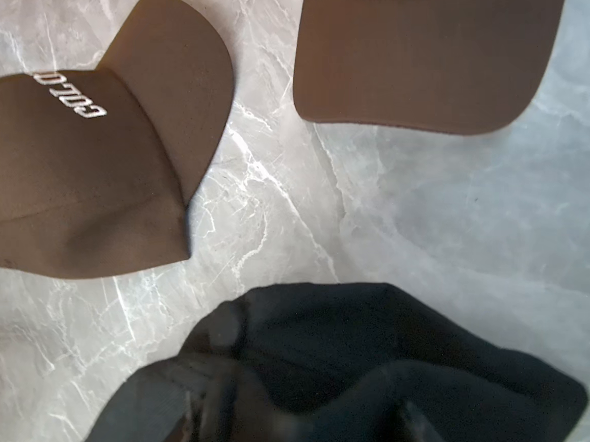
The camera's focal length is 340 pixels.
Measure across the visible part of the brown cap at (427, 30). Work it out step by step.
Physical size ≈ 16.1 cm
Opposite edges: (299, 30), (556, 30)
Size in the image = 556 - 299 = 257 px
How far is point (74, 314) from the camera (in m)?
0.252
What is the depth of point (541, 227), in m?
0.177
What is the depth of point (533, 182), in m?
0.184
